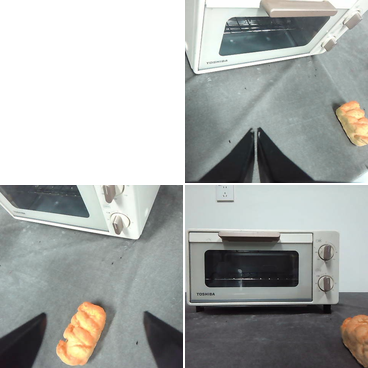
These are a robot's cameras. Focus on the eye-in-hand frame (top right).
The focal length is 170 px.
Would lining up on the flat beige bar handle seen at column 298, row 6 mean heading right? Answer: yes
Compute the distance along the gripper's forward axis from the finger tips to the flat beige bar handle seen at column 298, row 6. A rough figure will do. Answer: about 16 cm
